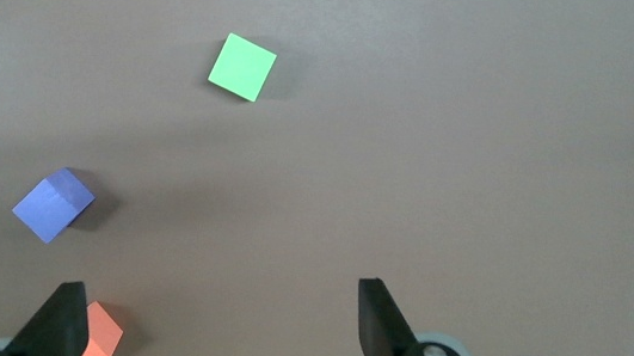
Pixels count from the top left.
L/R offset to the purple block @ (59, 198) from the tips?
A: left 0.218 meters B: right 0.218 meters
A
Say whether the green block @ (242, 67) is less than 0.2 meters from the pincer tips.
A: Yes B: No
B
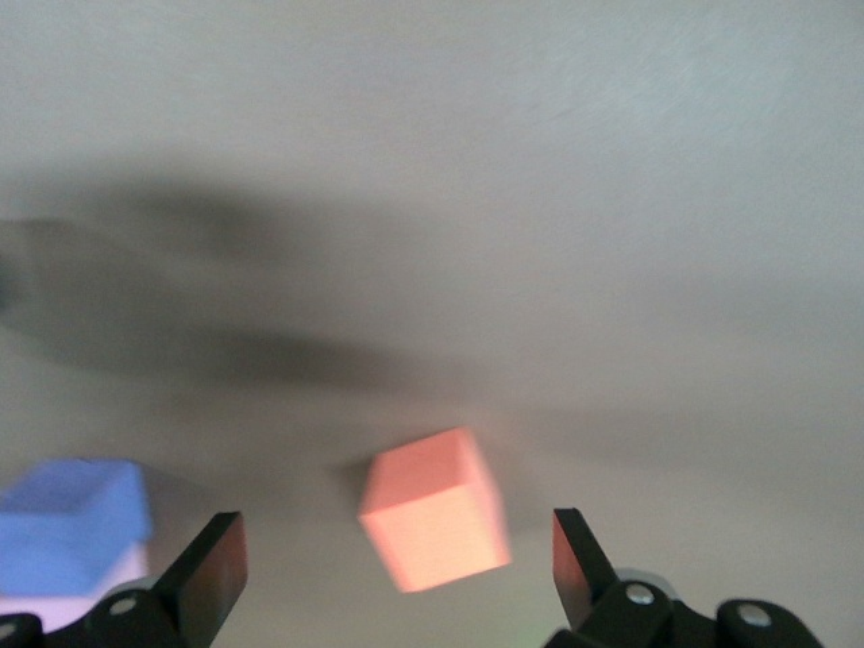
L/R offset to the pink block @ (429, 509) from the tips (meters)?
Right 0.009 meters.
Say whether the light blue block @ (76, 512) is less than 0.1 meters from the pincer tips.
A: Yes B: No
B
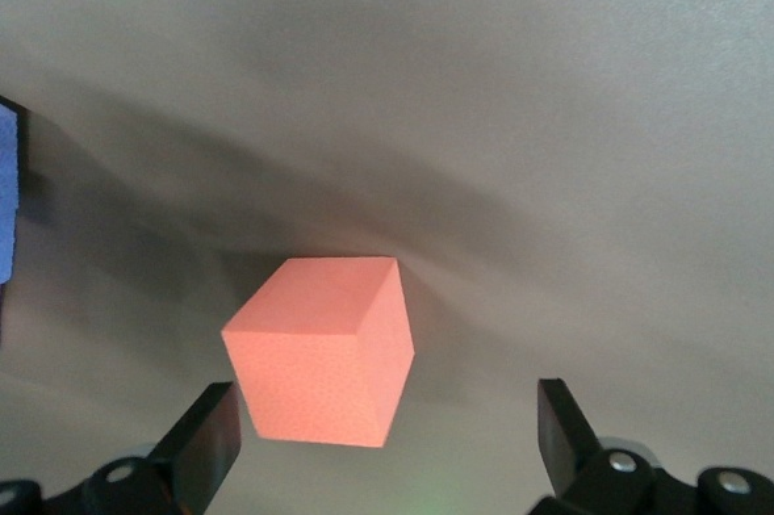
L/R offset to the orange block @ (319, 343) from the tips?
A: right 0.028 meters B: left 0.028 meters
B
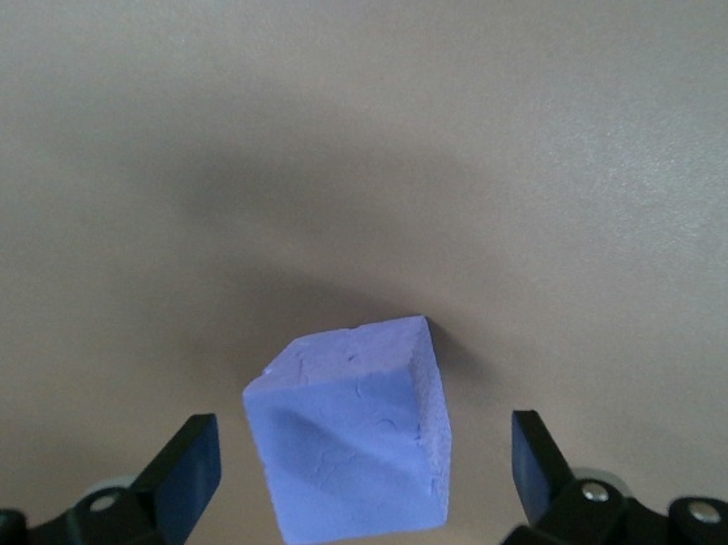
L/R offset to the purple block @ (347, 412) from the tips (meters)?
Left 0.005 meters.
